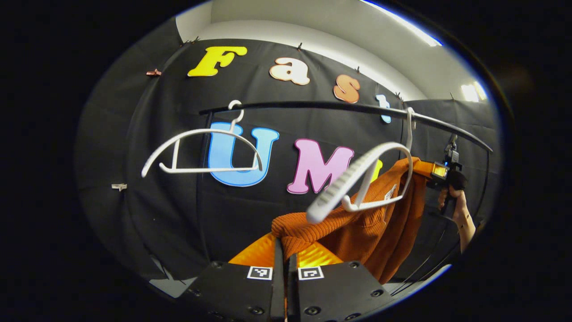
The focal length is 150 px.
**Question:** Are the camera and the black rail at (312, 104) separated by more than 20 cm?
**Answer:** yep

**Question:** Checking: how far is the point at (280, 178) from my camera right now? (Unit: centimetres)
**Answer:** I'd estimate 64.9 cm.

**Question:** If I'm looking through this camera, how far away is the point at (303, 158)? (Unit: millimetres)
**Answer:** Its depth is about 676 mm.

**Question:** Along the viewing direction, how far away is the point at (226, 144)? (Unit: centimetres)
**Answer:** I'd say 57.5 cm.

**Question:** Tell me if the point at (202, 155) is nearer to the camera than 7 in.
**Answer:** nope

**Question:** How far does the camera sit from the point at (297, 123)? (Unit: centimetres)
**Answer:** Close to 67.1 cm.

